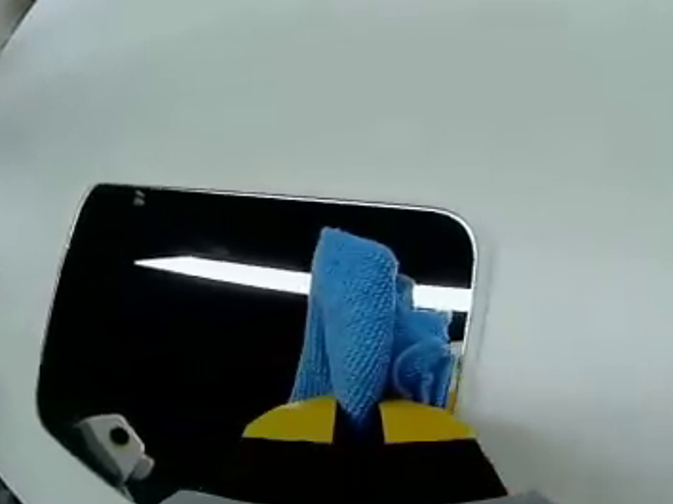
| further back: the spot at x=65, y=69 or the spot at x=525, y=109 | spot at x=65, y=69 |
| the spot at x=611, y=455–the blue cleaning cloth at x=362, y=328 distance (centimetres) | 10 |
